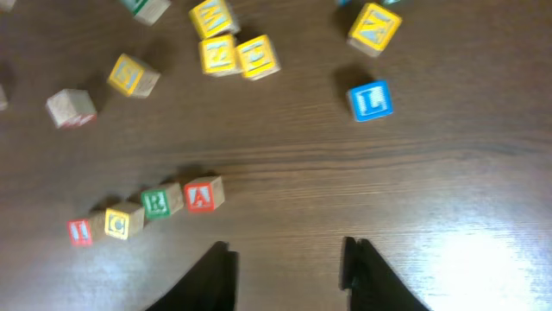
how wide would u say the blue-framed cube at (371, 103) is 3.5cm.
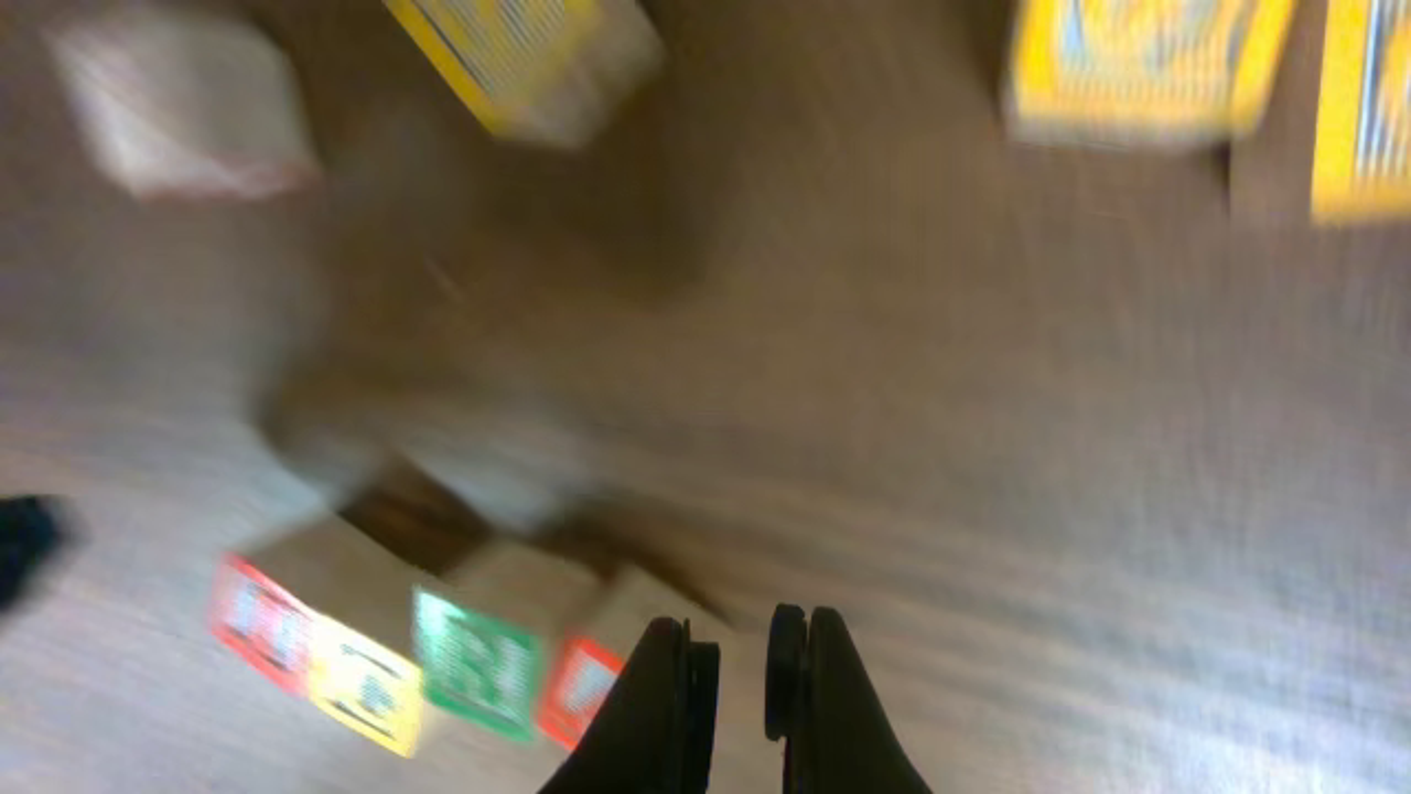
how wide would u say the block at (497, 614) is 3.3cm.
